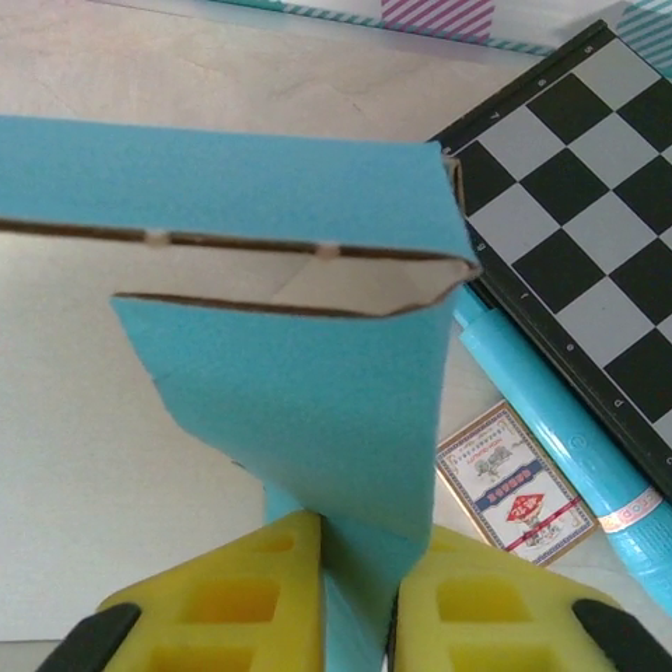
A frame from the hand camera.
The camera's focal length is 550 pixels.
As seen in the frame, on which horizontal side of the small card pack are the fingertips?
Left
Measured against the black-and-grey checkerboard at (646, 254), does the small card pack sit left or right in the frame?
Left
To get to the small card pack, does the black-and-grey checkerboard at (646, 254) need to travel up or down in the frame?
Down
is the slim teal tube too far away for the fingertips if they can only reach 58 cm?
No
Would the fingertips overshoot the level of the black-and-grey checkerboard at (646, 254) were the gripper moved 20 cm forward along its axis?
No
